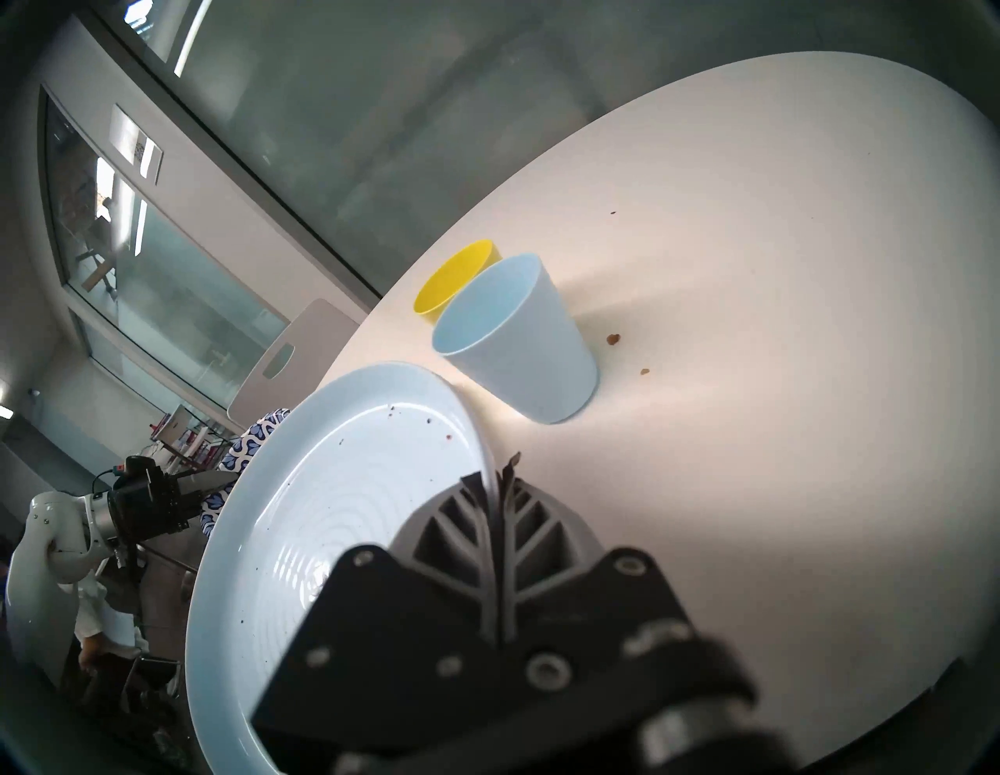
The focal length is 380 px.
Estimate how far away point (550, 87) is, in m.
0.677
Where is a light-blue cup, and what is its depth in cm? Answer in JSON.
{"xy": [520, 345], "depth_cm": 18.5}
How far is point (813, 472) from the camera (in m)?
0.129
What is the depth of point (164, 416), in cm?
418.6
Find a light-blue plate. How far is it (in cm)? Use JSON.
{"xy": [335, 513], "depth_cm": 20.5}
